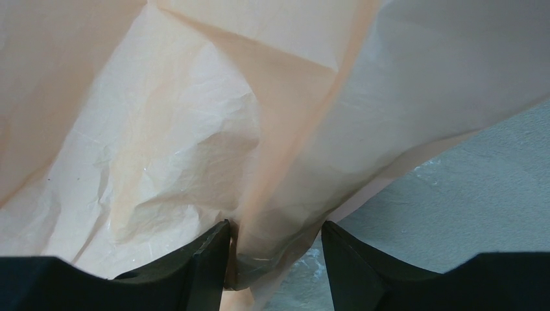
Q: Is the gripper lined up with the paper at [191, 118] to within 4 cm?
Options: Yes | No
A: No
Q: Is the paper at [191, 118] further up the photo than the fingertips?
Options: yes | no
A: yes
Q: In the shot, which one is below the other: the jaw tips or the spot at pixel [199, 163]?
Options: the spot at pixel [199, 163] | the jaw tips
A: the jaw tips
